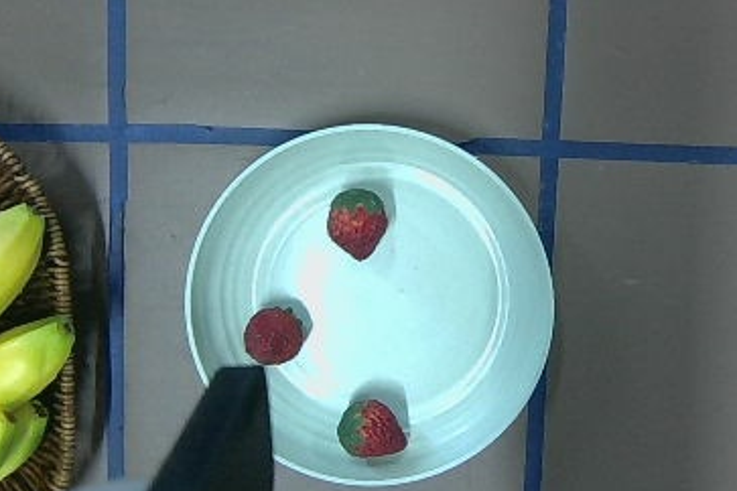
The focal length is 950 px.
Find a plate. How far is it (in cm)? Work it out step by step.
Position in the image: (431, 327)
Edge pixels: (248, 167), (496, 435)
Size in the image = √((496 - 248)² + (435 - 167)²) = 365 px
True size ≈ 19.6 cm
Distance from the camera = focal length × true size / size in the image = 950 × 19.6 / 365 = 51.0 cm
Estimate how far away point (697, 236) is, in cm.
52.8
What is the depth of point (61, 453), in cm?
49.7
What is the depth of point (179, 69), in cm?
51.3
